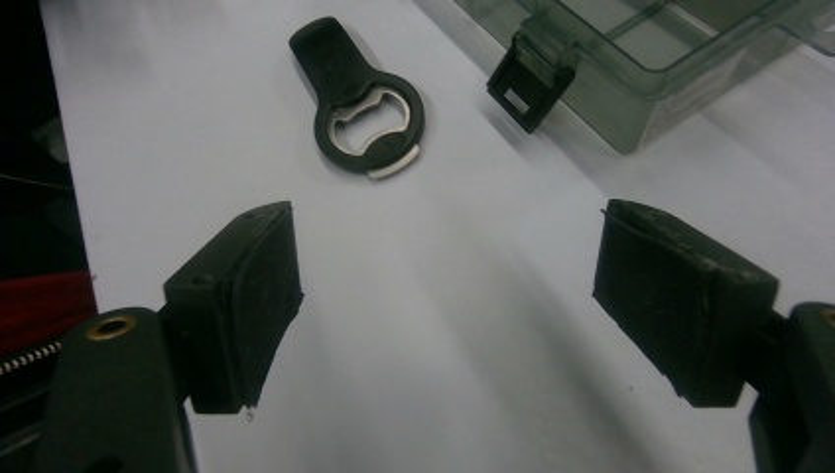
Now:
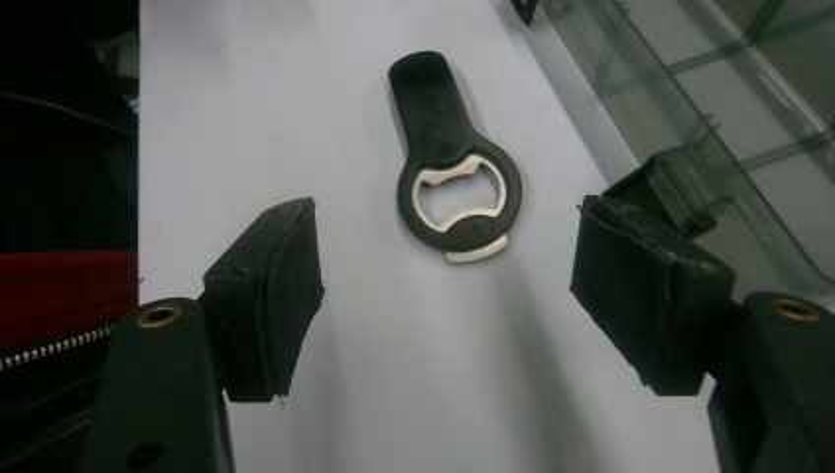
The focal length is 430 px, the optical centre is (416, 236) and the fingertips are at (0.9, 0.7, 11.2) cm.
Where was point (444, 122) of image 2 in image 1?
[344, 68]
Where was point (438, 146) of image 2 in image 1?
[343, 88]
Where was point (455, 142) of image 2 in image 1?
[357, 81]
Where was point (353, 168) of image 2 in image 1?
[274, 129]
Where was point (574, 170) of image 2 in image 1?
[466, 81]
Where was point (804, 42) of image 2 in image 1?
out of view
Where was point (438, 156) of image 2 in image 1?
[344, 96]
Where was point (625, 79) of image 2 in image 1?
[493, 1]
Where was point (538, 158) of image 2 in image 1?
[434, 80]
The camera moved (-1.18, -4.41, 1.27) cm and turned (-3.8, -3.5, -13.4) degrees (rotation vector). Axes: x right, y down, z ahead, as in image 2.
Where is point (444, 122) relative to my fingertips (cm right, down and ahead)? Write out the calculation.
Same point in image 1: (344, 68)
Lens distortion: small
With the camera's turn undone = (344, 68) rotated by (3.8, 3.5, 13.4) degrees = (414, 26)
Disparity in y = 26 - 122 = -96 px
Pixels from centre = 26 - 236 = -210 px
Depth = (focal length · move down - pixels from centre · move ahead) / disparity = (430 · (-4.41) - (-210) · 1.27) / (-96) = (-1896.3 - (-266.7)) / (-96) = -1629.6 / (-96) = 17.0 cm
Right of the camera = (x - centre x) · depth / focal length = (444 - 416) · 17.0 / 430 = 1.1 cm
Down from the camera = (y - centre y) · depth / focal length = (122 - 236) · 17.0 / 430 = -4.5 cm
Offset = (right, down, depth) - fingertips = (1.1, -4.5, 17.0) - (0.9, 0.7, 11.2) = (0.2, -5.2, 5.8) cm
Would closing now pinch that exact spot? no
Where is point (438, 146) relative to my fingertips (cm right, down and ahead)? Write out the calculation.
Same point in image 1: (343, 88)
Lens distortion: small
With the camera's turn undone = (343, 88) rotated by (3.8, 3.5, 13.4) degrees = (408, 46)
Disparity in y = 46 - 146 = -100 px
Pixels from centre = 46 - 236 = -190 px
Depth = (focal length · move down - pixels from centre · move ahead) / disparity = (430 · (-4.41) - (-190) · 1.27) / (-100) = (-1896.3 - (-241.3)) / (-100) = -1655 / (-100) = 16.6 cm
Right of the camera = (x - centre x) · depth / focal length = (438 - 416) · 16.6 / 430 = 0.8 cm
Down from the camera = (y - centre y) · depth / focal length = (146 - 236) · 16.6 / 430 = -3.5 cm
Offset = (right, down, depth) - fingertips = (0.8, -3.5, 16.6) - (0.9, 0.7, 11.2) = (-0.1, -4.2, 5.4) cm
Would closing now pinch that exact spot? no
